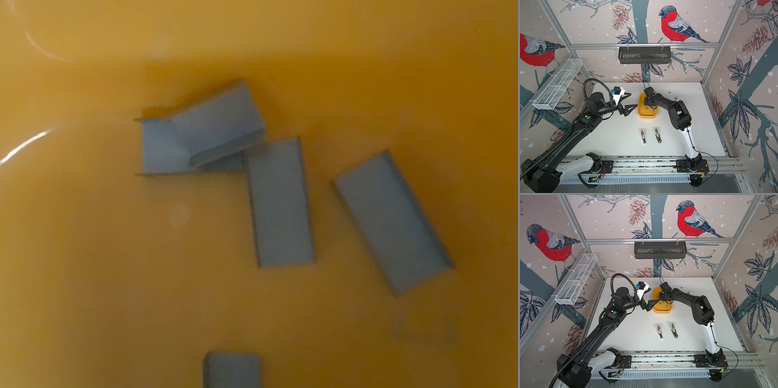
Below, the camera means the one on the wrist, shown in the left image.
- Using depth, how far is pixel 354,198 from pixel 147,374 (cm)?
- Roughly 6.1 centimeters
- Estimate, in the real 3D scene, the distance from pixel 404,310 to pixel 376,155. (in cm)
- Roughly 3.1 centimeters
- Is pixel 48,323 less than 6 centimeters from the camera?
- No
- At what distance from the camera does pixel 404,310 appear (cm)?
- Roughly 10.5 centimeters
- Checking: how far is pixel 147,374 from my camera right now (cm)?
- Roughly 10.8 centimeters
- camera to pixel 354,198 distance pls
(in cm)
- Roughly 10.5 centimeters
